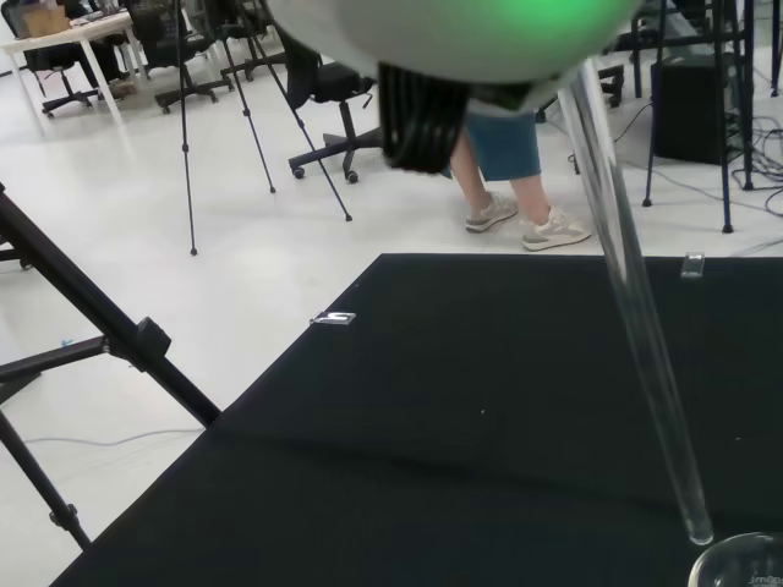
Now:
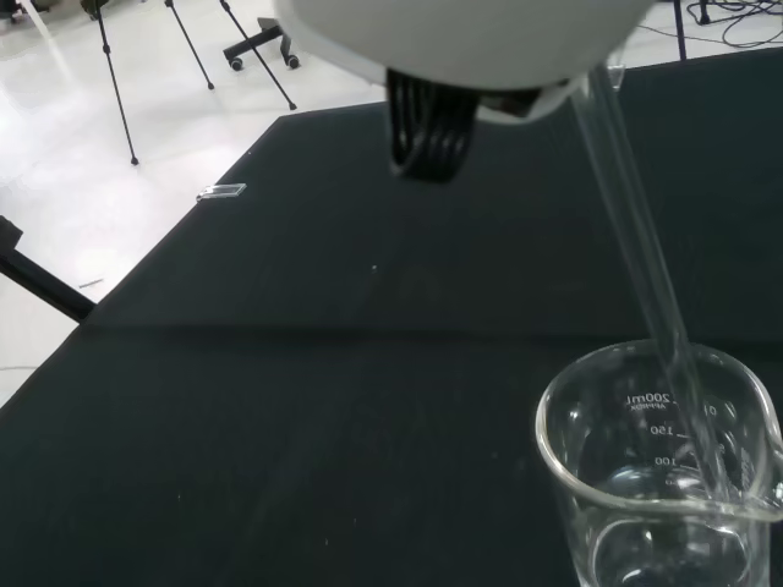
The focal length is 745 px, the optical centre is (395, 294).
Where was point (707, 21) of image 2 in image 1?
[751, 188]
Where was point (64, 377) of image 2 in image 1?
[196, 477]
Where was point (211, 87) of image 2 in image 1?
[272, 191]
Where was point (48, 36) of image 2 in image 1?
[120, 123]
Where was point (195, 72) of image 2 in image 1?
[259, 176]
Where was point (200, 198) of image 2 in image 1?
[312, 322]
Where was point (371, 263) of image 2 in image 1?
[480, 407]
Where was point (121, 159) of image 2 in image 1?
[181, 249]
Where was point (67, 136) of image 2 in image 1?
[131, 220]
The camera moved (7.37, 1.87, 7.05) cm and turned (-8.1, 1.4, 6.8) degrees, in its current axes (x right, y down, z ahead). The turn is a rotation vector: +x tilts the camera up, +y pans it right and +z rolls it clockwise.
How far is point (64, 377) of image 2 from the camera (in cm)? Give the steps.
Match in image 1: (196, 477)
Lens distortion: small
Corrected for the turn = (196, 477) rotated by (8.1, -1.4, -6.8) degrees = (198, 392)
Parallax in x = 198 - 64 = 134 px
Pixels from centre = 198 - 395 = -197 px
Depth = (focal length * move right - pixels from centre * move ahead) / parallax = (745 * 7.37 - (-197) * 7.05) / 134 = (5490.65 - (-1388.85)) / 134 = 6879.5 / 134 = 51.3 cm
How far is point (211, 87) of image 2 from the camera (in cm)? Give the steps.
Match in image 1: (272, 191)
Lens distortion: small
Corrected for the turn = (272, 191) rotated by (8.1, -1.4, -6.8) degrees = (231, 97)
Parallax in x = 231 - 211 = 20 px
Pixels from centre = 231 - 395 = -164 px
Depth = (focal length * move right - pixels from centre * move ahead) / parallax = (745 * 7.37 - (-164) * 7.05) / 20 = (5490.65 - (-1156.2)) / 20 = 6646.85 / 20 = 332.3 cm
